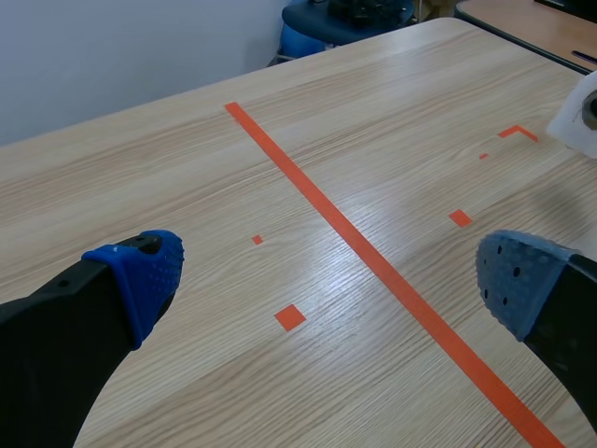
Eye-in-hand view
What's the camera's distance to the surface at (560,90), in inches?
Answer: 20 inches
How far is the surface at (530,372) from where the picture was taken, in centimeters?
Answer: 28 centimeters
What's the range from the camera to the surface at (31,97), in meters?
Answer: 0.83 meters
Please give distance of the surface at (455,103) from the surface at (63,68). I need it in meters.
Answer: 0.87 meters
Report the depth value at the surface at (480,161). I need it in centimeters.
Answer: 42 centimeters
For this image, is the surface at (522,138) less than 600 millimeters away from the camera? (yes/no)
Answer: yes
